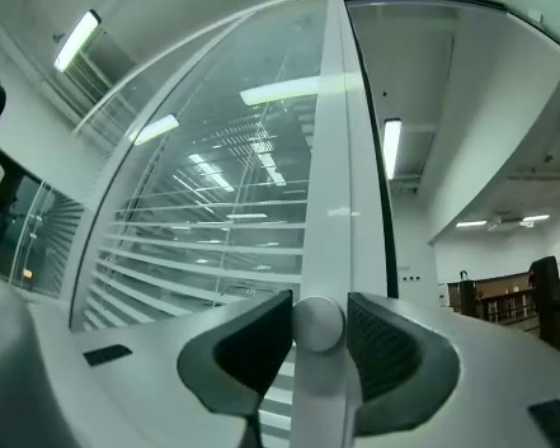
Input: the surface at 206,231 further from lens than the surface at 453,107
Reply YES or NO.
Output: NO
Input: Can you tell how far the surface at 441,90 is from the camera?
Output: Approximately 1.57 meters
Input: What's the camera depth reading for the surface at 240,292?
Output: Approximately 0.17 meters
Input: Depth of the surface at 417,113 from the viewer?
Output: Approximately 1.98 meters
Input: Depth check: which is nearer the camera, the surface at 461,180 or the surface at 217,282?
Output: The surface at 217,282
